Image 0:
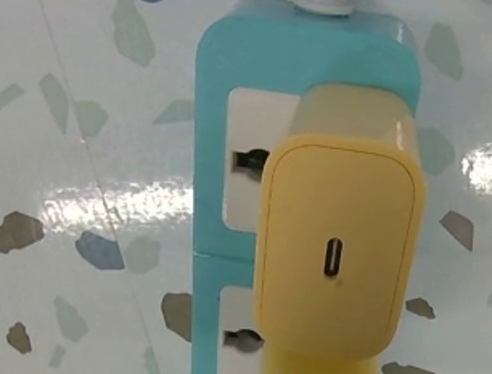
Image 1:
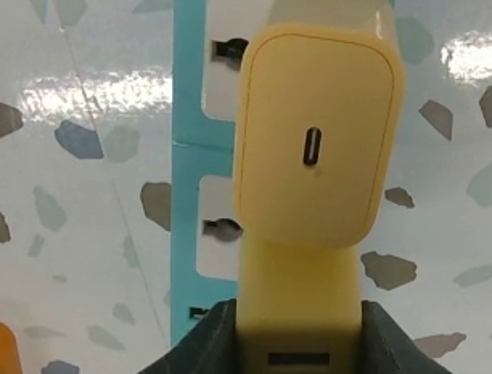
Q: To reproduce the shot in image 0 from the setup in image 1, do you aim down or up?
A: up
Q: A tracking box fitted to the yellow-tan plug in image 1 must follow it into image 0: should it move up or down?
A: down
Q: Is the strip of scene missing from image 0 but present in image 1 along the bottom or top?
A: bottom
